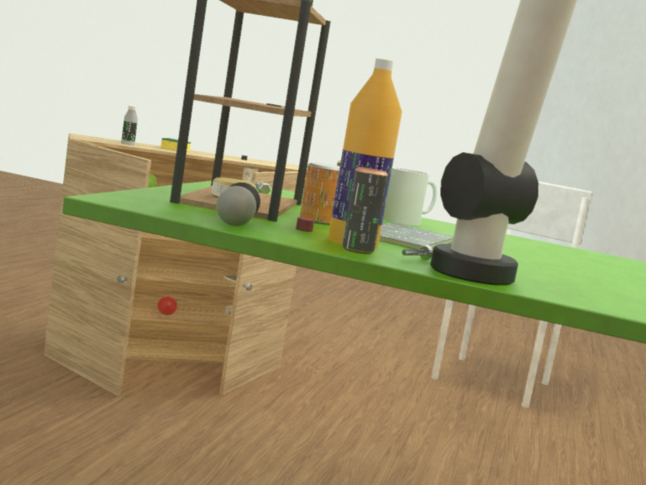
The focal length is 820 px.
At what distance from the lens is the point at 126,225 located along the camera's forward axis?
1.36m

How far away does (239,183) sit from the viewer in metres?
1.43

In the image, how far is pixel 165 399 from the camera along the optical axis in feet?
8.81

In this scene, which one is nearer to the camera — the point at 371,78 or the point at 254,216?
the point at 371,78

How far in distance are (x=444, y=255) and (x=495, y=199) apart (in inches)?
4.50

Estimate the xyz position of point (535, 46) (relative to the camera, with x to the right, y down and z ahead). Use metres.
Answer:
(0.303, -0.279, 1.169)

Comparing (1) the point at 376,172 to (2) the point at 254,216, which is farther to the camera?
(2) the point at 254,216

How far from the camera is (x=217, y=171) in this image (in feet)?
5.87

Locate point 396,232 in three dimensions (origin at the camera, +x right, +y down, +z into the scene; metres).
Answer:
(0.138, -0.019, 1.548)

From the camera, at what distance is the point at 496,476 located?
99.17 inches

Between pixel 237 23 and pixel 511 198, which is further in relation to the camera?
pixel 237 23

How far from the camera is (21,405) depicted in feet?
8.07

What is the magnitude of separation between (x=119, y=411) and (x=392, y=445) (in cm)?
86.3

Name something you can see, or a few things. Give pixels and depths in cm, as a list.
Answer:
- cylinder (305, 224): 143.9 cm
- can (365, 210): 130.0 cm
- bottle (367, 142): 133.7 cm
- book (412, 236): 152.8 cm

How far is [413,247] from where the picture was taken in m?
1.45

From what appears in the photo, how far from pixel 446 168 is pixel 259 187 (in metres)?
0.67

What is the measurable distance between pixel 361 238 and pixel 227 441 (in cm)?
133.3

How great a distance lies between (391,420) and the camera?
282.9cm
